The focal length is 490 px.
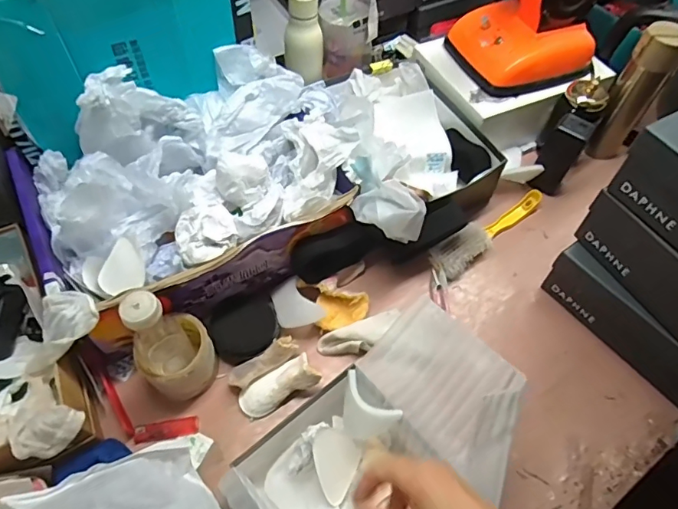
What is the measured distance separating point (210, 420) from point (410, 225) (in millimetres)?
365

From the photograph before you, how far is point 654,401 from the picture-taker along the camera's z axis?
2.143 feet

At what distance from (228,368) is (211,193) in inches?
9.43

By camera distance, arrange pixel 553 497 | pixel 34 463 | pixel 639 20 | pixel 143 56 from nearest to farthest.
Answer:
pixel 34 463 < pixel 553 497 < pixel 143 56 < pixel 639 20

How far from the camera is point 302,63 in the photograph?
843 millimetres

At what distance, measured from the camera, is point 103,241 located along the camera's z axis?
64.2cm

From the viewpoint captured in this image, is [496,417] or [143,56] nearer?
[496,417]

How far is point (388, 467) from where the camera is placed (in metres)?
0.380

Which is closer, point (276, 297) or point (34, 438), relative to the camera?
point (34, 438)

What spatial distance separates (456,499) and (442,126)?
666mm

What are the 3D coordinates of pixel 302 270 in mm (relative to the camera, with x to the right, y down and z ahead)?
(-51, 23, 686)

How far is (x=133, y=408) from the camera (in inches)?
24.86

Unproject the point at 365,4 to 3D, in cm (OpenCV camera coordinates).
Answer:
(4.4, -42.3, 83.0)

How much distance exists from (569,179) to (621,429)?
42.6 centimetres

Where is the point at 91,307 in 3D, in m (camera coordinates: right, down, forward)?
(-0.278, 0.060, 0.550)

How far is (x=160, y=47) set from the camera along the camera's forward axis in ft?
2.208

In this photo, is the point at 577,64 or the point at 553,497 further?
the point at 577,64

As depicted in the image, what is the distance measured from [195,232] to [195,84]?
9.92 inches

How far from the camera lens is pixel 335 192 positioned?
2.252 ft

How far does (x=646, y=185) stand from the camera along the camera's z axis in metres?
0.549

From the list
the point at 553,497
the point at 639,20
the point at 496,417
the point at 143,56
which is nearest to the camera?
the point at 496,417

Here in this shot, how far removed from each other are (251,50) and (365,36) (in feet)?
0.771

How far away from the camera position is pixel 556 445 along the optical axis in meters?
0.618
